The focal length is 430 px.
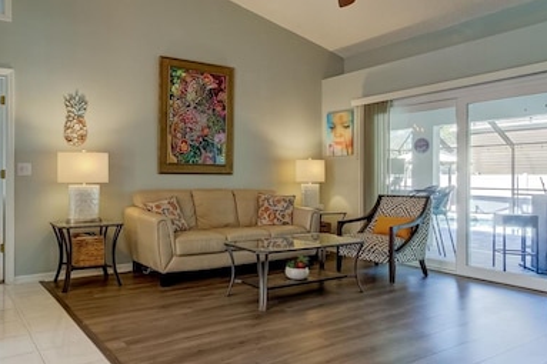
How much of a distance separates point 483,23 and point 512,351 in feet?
11.3

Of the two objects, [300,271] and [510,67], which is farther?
[510,67]

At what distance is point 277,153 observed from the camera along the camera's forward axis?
602 cm

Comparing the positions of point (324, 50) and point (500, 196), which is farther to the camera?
point (324, 50)

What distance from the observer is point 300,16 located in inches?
220

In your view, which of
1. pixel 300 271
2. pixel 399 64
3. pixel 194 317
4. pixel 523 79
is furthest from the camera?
pixel 399 64

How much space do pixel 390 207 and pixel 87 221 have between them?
11.1 ft

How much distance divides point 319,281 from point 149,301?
157cm

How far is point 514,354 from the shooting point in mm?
2873

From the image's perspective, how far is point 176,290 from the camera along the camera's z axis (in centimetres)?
395

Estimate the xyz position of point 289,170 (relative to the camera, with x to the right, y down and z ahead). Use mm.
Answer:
(188, -167, 6139)

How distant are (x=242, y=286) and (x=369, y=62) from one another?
11.9ft

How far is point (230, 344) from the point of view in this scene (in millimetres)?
2753

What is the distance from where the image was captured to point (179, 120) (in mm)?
5043

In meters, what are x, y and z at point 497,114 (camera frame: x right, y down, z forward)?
(2.26, -0.70, 4.81)

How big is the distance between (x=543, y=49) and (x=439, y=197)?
1.79 m

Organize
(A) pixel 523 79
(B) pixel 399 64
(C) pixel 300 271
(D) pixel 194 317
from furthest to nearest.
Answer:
(B) pixel 399 64 → (A) pixel 523 79 → (C) pixel 300 271 → (D) pixel 194 317

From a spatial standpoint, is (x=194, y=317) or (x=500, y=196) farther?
(x=500, y=196)

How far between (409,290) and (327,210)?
2220 millimetres

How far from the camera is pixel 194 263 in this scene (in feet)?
13.8

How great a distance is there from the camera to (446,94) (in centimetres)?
513

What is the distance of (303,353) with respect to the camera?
106 inches

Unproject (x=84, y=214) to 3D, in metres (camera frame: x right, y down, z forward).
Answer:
(-1.88, 0.33, 4.08)
